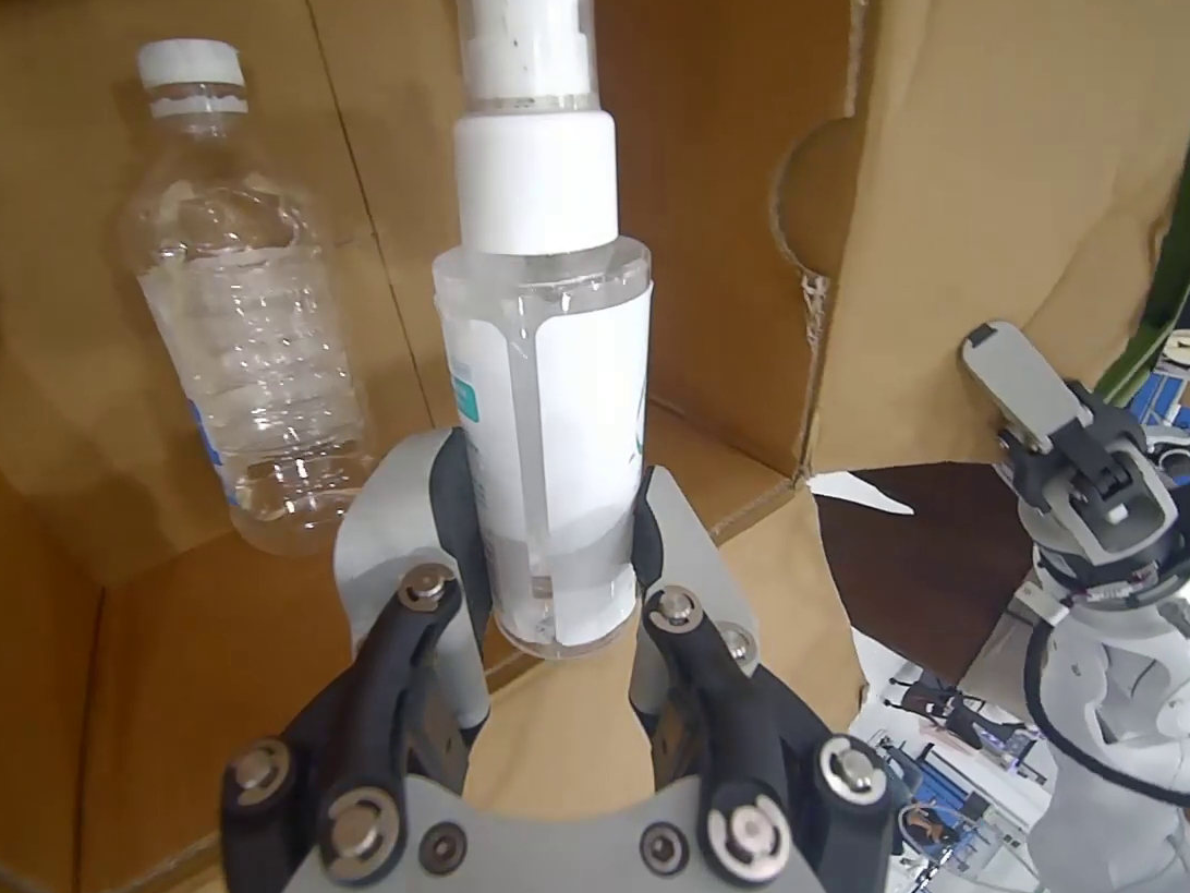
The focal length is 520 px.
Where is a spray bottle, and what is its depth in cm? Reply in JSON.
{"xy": [538, 338], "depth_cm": 8.7}
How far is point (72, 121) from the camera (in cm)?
16.4
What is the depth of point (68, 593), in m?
0.20
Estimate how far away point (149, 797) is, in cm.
15.1
